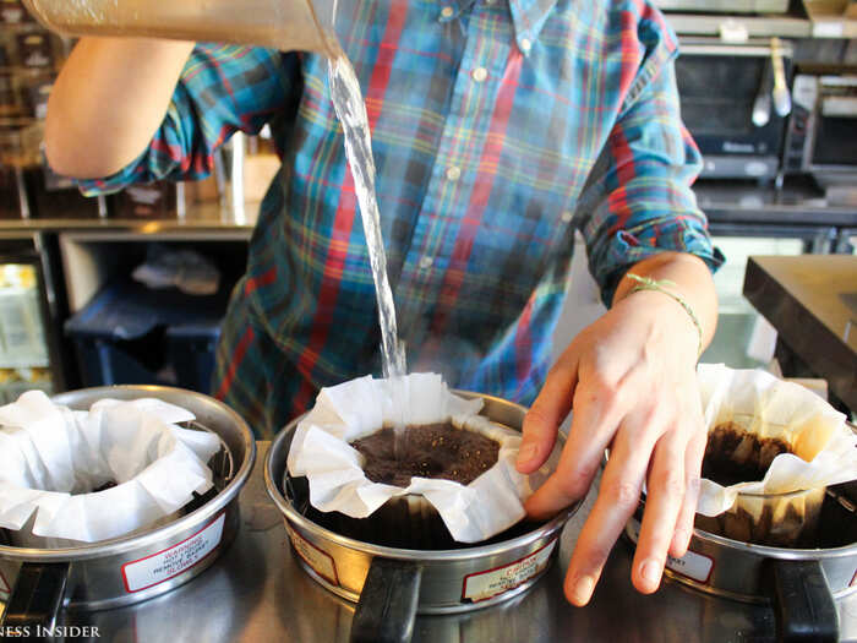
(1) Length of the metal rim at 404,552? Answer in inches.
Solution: 6.7
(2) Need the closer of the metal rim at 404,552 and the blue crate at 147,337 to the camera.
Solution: metal rim
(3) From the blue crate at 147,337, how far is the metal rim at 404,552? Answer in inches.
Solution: 54.9
